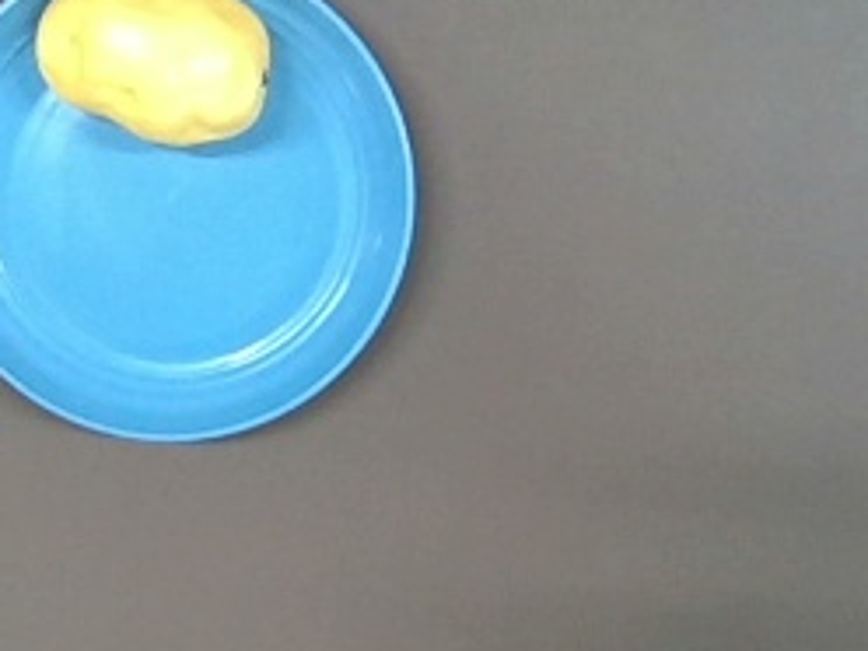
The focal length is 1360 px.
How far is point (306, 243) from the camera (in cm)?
56.3
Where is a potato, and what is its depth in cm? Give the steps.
Position in the image: (159, 57)
Opposite edges: (51, 3), (264, 102)
Size in the image = sqrt((264 - 51)**2 + (102 - 3)**2) = 235 px
Actual size ~ 8.8 cm
Depth = focal length * actual size / size in the image = 1360 * 8.8 / 235 = 50.9 cm
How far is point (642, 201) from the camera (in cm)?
56.7
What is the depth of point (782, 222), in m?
0.567
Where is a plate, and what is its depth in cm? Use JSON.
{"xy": [215, 288], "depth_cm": 56.8}
